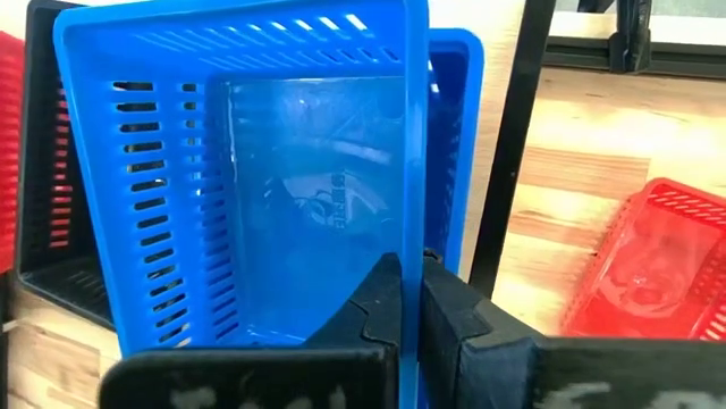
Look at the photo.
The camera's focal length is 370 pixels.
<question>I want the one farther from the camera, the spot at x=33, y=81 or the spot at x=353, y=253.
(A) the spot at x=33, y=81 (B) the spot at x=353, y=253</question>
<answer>A</answer>
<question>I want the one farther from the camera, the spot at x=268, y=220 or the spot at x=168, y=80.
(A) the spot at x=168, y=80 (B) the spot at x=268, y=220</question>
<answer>B</answer>
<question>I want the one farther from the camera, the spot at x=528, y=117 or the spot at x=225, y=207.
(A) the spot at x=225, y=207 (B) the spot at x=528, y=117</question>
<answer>A</answer>
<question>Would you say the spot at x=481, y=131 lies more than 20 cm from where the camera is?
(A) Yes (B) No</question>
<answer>B</answer>
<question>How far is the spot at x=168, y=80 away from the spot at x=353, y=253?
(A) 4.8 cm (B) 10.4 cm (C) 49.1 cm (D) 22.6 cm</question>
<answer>B</answer>
